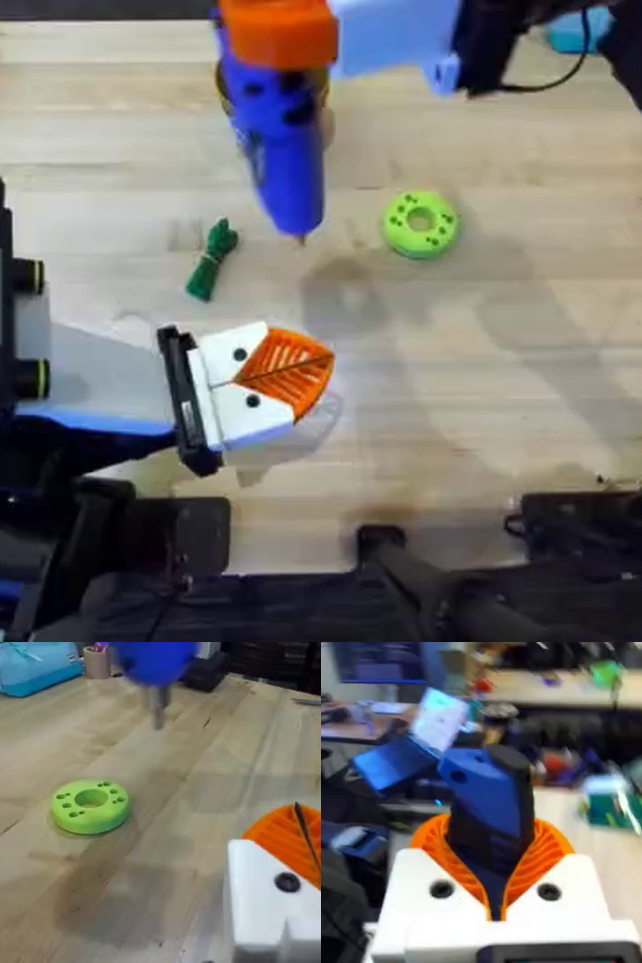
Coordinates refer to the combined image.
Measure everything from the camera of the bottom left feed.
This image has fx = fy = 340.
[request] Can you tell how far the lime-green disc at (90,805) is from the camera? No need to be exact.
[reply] ~44 cm.
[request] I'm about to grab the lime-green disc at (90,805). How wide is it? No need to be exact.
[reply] ~9 cm.
